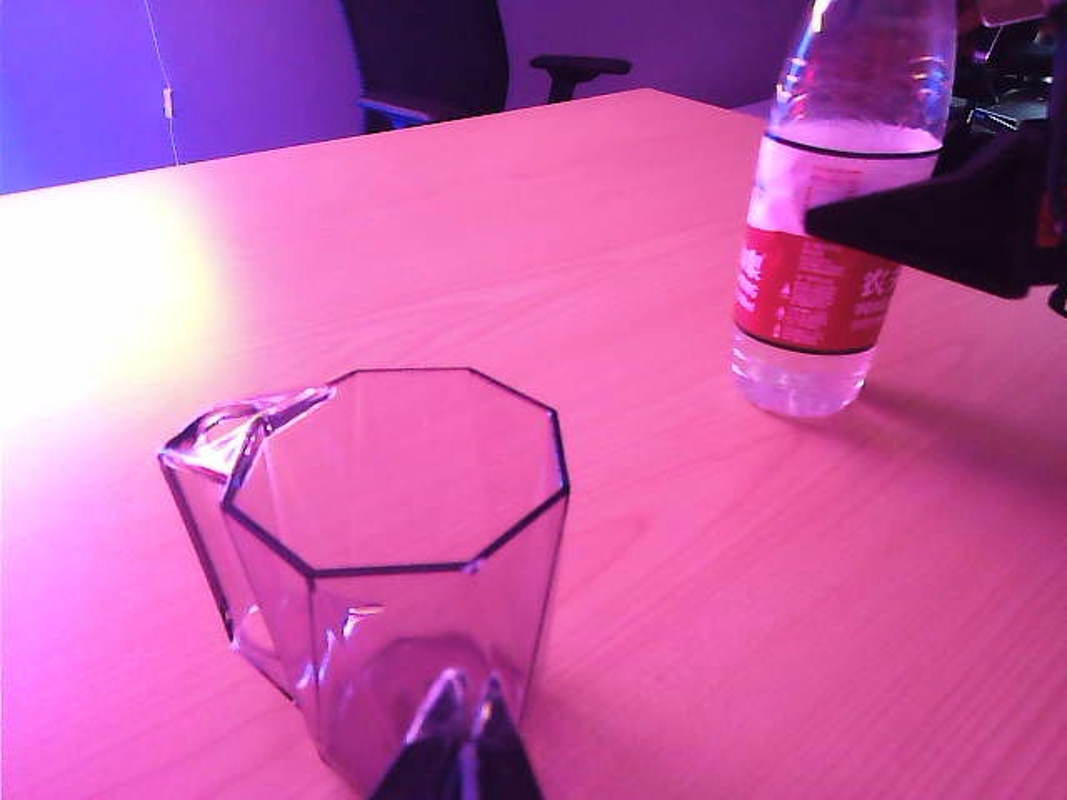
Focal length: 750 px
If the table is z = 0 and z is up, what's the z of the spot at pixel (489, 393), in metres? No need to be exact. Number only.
0.10
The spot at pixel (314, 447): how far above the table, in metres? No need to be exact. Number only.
0.09
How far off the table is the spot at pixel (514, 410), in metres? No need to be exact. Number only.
0.10
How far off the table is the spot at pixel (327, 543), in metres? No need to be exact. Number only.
0.05
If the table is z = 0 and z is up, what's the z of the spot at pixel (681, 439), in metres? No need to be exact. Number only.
0.00
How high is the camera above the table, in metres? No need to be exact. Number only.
0.22
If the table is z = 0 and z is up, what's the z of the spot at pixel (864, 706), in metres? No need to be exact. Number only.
0.00
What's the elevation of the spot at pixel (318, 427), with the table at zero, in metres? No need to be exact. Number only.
0.09
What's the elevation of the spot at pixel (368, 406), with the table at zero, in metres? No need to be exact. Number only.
0.09
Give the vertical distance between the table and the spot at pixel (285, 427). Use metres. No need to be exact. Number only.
0.10
